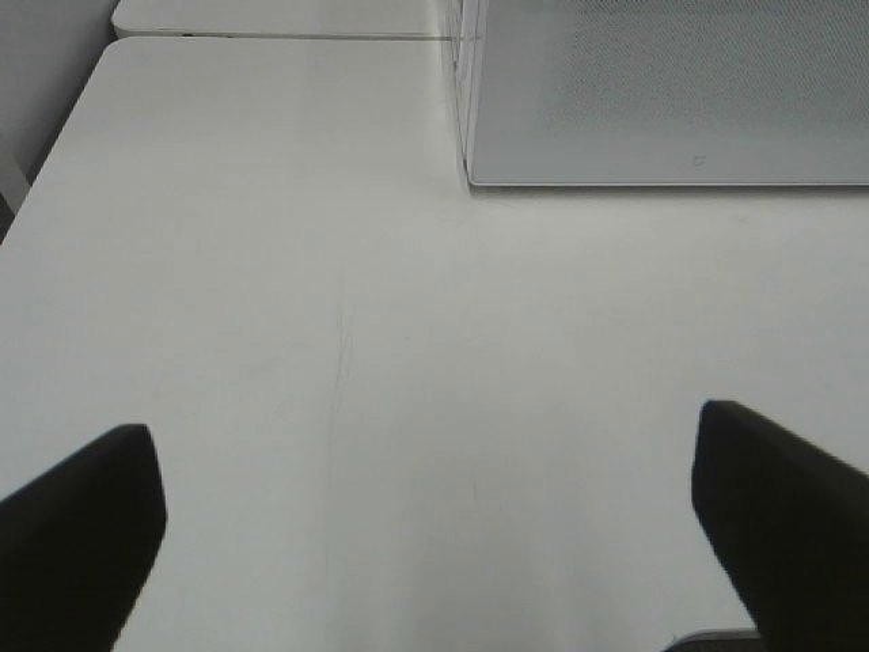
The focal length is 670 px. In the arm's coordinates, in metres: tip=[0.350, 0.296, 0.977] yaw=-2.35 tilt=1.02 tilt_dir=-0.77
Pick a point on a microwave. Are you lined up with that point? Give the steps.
Microwave: at (580, 91)
Going straight down, the gripper lands: below the picture
Gap right in the picture ~ 0.107 m
Gap up in the picture ~ 0.354 m
Picture right, in the arm's axes = (cos(yaw), sin(yaw)) = (cos(-2.35), sin(-2.35)) = (-0.703, -0.711)
Picture up, in the arm's axes = (-sin(yaw), cos(yaw)) = (0.711, -0.703)
Move = gap right * picture right + gap up * picture up = 0.107 * (-0.703, -0.711) + 0.354 * (0.711, -0.703) = (0.176, -0.325) m
New position = tip + move = (0.350, 0.296) + (0.176, -0.325) = (0.526, -0.029) m
Length of the move = sqrt(0.176**2 + (-0.325)**2) = 0.370 m
Lined up (within 0.02 m)? 0.370 >= 0.02, so no
